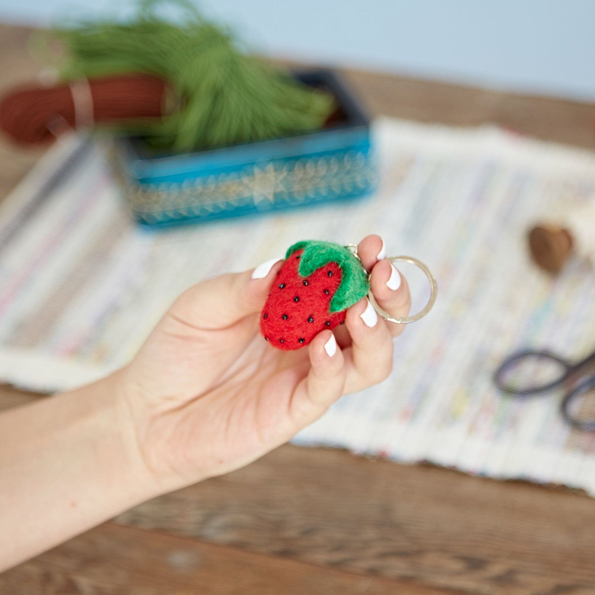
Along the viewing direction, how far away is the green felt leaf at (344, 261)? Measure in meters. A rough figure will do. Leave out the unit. 0.50
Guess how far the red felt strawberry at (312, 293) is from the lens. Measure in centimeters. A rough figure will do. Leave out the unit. 49
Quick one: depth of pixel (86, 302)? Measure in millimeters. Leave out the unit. 705
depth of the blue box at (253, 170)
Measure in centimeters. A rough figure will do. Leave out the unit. 74
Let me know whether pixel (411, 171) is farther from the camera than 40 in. no
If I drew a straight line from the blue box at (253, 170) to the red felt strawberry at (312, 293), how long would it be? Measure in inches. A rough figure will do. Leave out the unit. 11
